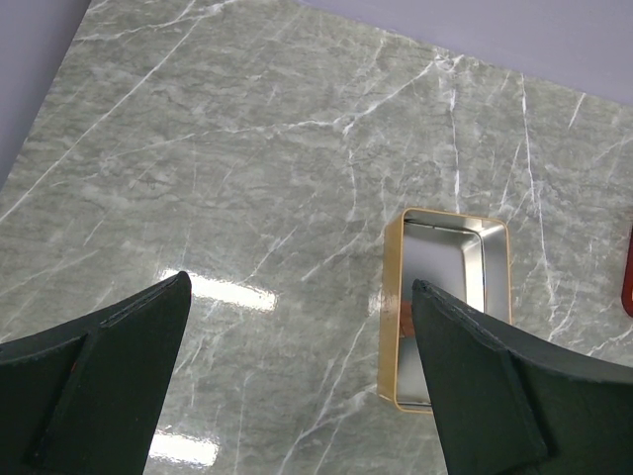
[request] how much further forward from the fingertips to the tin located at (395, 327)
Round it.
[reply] around 9 cm
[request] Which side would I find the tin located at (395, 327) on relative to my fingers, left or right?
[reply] right
